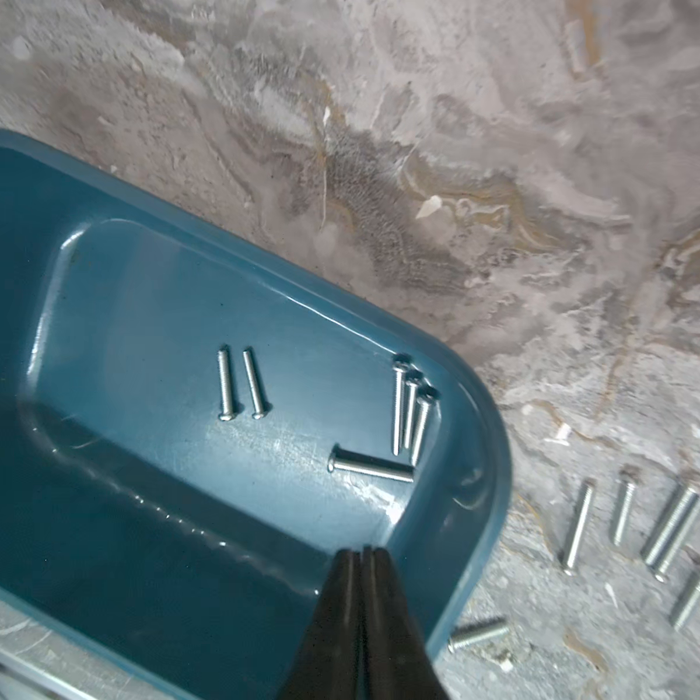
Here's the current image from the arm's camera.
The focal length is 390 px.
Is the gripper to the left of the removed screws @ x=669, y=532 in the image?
Yes.
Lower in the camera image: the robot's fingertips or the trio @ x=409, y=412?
The robot's fingertips.
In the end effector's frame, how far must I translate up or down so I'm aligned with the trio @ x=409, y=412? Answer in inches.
1.0 in down.
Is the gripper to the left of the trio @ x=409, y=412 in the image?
Yes.
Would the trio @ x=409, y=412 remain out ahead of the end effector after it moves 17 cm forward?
No.
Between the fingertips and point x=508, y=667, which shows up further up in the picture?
The fingertips.
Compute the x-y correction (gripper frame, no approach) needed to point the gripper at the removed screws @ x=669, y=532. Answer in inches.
5.6 in right; 2.7 in down.
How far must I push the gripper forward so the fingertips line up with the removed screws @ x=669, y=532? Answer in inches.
2.7 in forward.
